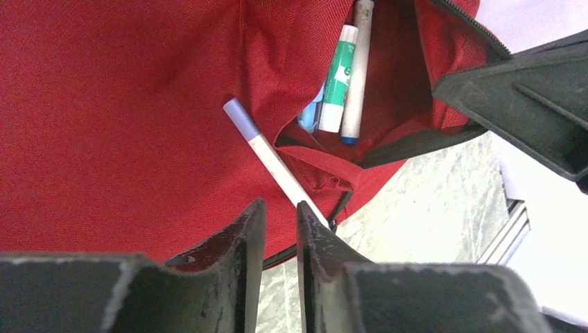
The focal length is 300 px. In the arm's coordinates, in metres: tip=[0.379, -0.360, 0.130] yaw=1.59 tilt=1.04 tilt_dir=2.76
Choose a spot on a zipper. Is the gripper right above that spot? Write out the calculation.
Zipper: at (503, 53)
Spot straight below the gripper: (226, 195)
Offset right in the image ≈ 0.084 m
Offset up in the image ≈ 0.073 m
Image right, in the arm's axes = (cos(yaw), sin(yaw)) = (cos(1.59), sin(1.59)) = (-0.019, 1.000)
Image up, in the arm's axes = (-sin(yaw), cos(yaw)) = (-1.000, -0.019)
Move = offset right * image right + offset up * image up = 0.084 * (-0.019, 1.000) + 0.073 * (-1.000, -0.019) = (-0.075, 0.083) m
Goal = tip + move = (0.379, -0.360) + (-0.075, 0.083) = (0.304, -0.277) m
Length of the move = sqrt((-0.075)^2 + 0.083^2) = 0.112 m
Lined up (within 0.02 m)? 0.112 >= 0.02, so no
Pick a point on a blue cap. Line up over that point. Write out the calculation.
Blue cap: at (348, 140)
Spot straight below the gripper: (226, 195)
Offset right in the image ≈ 0.095 m
Offset up in the image ≈ 0.043 m
Image right, in the arm's axes = (cos(yaw), sin(yaw)) = (cos(1.59), sin(1.59)) = (-0.019, 1.000)
Image up, in the arm's axes = (-sin(yaw), cos(yaw)) = (-1.000, -0.019)
Move = offset right * image right + offset up * image up = 0.095 * (-0.019, 1.000) + 0.043 * (-1.000, -0.019) = (-0.045, 0.094) m
Goal = tip + move = (0.379, -0.360) + (-0.045, 0.094) = (0.334, -0.266) m
Length of the move = sqrt((-0.045)^2 + 0.094^2) = 0.104 m
Lined up before moving (within 0.02 m)? 0.104 >= 0.02, so no
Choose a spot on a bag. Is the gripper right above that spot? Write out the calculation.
Bag: at (133, 171)
Spot straight below the gripper: (226, 195)
Offset right in the image ≈ -0.060 m
Offset up in the image ≈ 0.015 m
Image right, in the arm's axes = (cos(yaw), sin(yaw)) = (cos(1.59), sin(1.59)) = (-0.019, 1.000)
Image up, in the arm's axes = (-sin(yaw), cos(yaw)) = (-1.000, -0.019)
Move = offset right * image right + offset up * image up = -0.060 * (-0.019, 1.000) + 0.015 * (-1.000, -0.019) = (-0.014, -0.060) m
Goal = tip + move = (0.379, -0.360) + (-0.014, -0.060) = (0.365, -0.420) m
Length of the move = sqrt((-0.014)^2 + (-0.060)^2) = 0.062 m
Lined up (within 0.02 m)? 0.062 >= 0.02, so no
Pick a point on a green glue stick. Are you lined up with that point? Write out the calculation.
Green glue stick: at (340, 71)
Spot straight below the gripper: (226, 195)
Offset right in the image ≈ 0.072 m
Offset up in the image ≈ 0.093 m
Image right, in the arm's axes = (cos(yaw), sin(yaw)) = (cos(1.59), sin(1.59)) = (-0.019, 1.000)
Image up, in the arm's axes = (-sin(yaw), cos(yaw)) = (-1.000, -0.019)
Move = offset right * image right + offset up * image up = 0.072 * (-0.019, 1.000) + 0.093 * (-1.000, -0.019) = (-0.094, 0.070) m
Goal = tip + move = (0.379, -0.360) + (-0.094, 0.070) = (0.285, -0.290) m
Length of the move = sqrt((-0.094)^2 + 0.070^2) = 0.117 m
Lined up (within 0.02 m)? 0.117 >= 0.02, so no
